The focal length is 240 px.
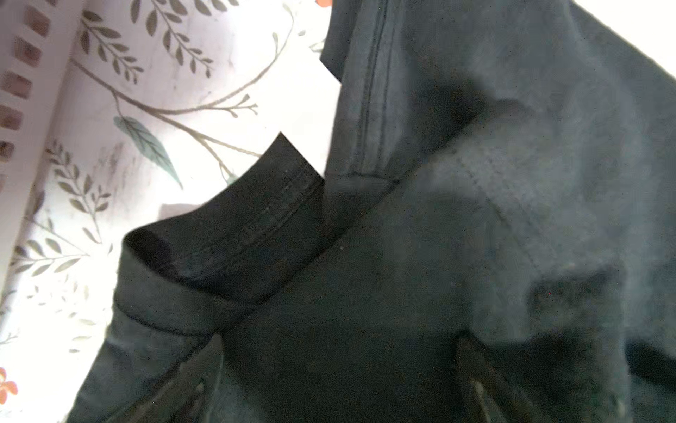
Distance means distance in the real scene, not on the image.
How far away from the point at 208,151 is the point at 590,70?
0.499ft

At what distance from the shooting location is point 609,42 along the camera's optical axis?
0.294ft

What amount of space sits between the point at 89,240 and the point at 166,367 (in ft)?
0.197

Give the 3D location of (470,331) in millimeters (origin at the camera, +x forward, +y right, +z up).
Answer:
(95, 53, -45)

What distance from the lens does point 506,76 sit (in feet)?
0.289

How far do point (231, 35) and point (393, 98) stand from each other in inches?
2.96

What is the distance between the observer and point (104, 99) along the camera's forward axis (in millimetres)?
102

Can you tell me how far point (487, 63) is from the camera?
8.9cm

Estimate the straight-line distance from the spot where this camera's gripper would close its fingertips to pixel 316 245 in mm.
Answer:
39

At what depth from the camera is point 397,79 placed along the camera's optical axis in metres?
0.098

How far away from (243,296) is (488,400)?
0.095 meters

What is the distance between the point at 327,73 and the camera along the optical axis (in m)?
0.102

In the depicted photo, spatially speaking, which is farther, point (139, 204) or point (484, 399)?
point (139, 204)

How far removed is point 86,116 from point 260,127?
75 mm

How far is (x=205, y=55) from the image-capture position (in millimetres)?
103

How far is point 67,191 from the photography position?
101mm

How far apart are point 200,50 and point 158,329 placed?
0.360ft

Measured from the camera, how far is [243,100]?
0.339ft

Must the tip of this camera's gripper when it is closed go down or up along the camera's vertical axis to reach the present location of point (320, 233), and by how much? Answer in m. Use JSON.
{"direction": "up", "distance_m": 0.042}

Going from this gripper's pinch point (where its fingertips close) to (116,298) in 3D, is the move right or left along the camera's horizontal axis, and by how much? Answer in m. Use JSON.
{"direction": "left", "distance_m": 0.088}

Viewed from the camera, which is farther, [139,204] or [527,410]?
[139,204]

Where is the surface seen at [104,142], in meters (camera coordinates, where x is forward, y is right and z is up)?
(0.102, -0.100, 0.028)

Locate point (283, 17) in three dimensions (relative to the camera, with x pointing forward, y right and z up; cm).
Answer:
(10.4, -2.4, 8.0)

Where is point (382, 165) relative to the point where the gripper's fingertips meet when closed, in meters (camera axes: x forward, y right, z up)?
(0.004, 0.019, 0.069)
